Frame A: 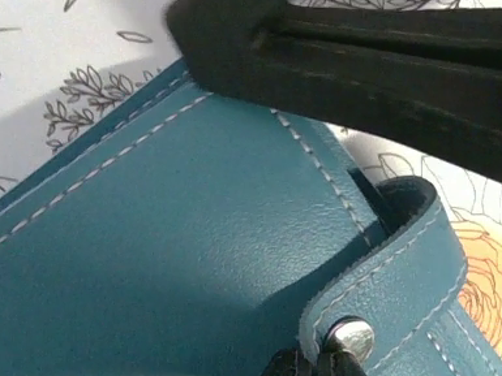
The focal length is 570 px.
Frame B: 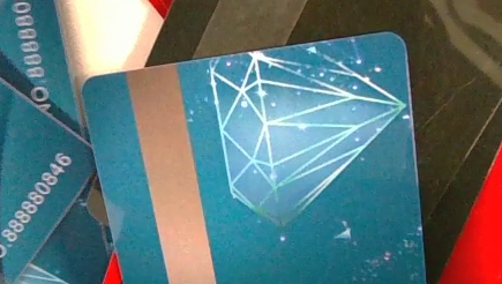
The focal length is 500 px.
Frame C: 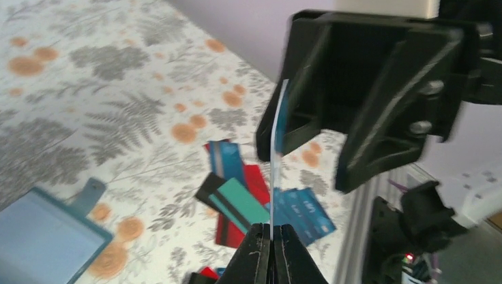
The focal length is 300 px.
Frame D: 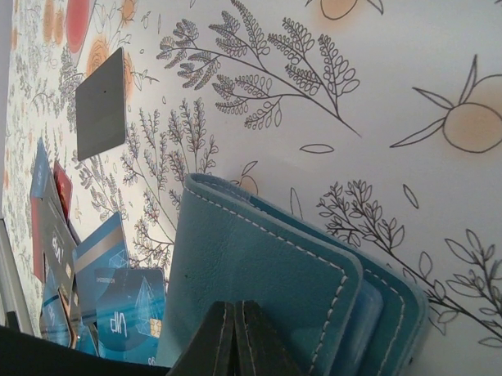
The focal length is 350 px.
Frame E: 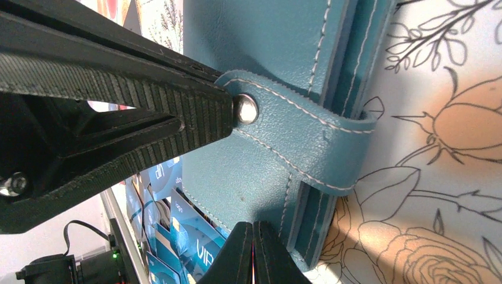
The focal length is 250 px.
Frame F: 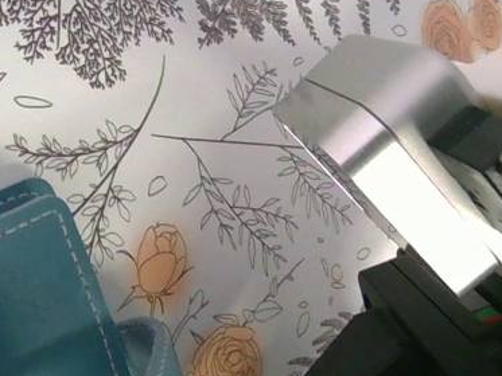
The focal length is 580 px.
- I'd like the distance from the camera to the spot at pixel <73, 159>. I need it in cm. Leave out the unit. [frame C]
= 38.1
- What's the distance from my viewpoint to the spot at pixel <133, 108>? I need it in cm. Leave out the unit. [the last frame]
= 15.2
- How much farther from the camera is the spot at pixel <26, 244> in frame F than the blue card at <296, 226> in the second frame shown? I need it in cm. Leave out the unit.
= 3.0
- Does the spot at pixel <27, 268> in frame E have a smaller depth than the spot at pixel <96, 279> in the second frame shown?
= Nope.
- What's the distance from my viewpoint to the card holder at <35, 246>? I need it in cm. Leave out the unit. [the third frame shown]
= 30.0
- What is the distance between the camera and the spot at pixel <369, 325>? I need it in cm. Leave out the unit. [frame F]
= 14.3
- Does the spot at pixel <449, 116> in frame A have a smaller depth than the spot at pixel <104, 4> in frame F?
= Yep.
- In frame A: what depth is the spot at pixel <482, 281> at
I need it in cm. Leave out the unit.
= 12.7
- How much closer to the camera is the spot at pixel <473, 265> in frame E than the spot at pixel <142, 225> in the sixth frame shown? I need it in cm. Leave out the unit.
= 9.6
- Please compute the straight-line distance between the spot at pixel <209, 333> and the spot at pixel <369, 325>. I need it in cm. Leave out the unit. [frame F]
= 4.6
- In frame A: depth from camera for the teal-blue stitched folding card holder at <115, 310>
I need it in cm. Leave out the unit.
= 8.6
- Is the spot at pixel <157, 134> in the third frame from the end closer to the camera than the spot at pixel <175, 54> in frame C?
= Yep.
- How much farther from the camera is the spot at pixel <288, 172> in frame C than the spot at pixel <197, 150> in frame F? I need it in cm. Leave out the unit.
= 36.8
